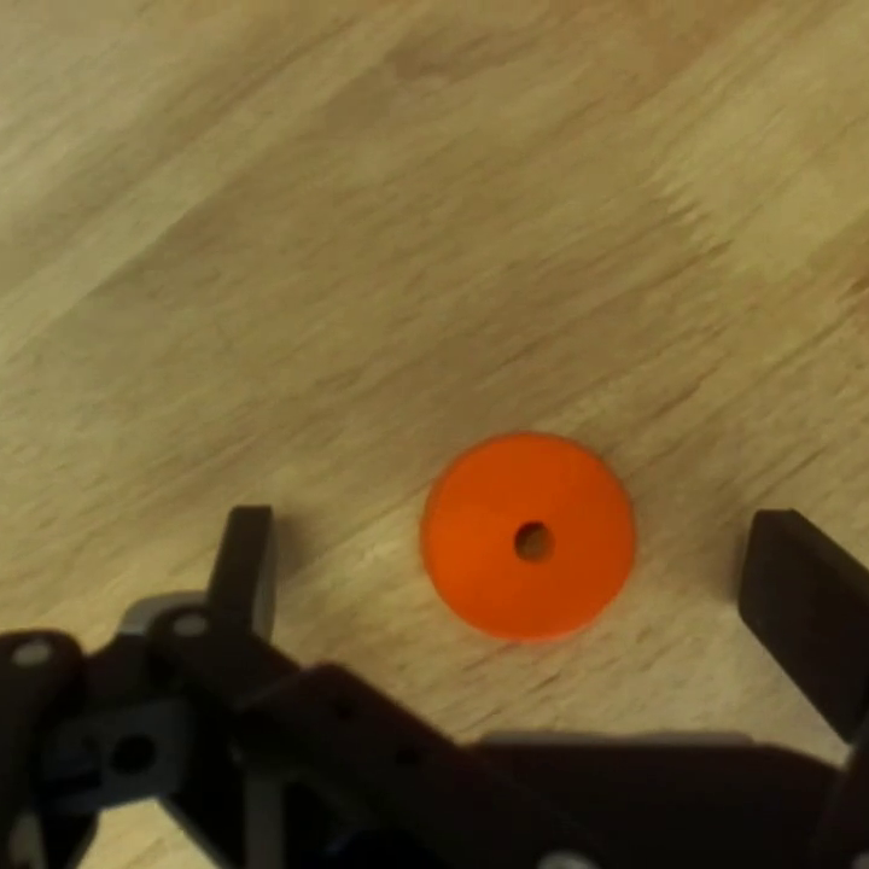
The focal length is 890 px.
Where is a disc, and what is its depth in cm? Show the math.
Position in the image: (484, 542)
Edge pixels: (453, 461), (603, 611)
Apparent size = √((603 − 453)² + (611 − 461)²) = 212 px
True size ≈ 3.7 cm
Depth = focal length × true size ÷ apparent size = 890 × 3.7 ÷ 212 = 15.5 cm
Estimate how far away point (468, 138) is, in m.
0.16
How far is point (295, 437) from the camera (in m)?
0.16
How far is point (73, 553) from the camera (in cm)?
16.5
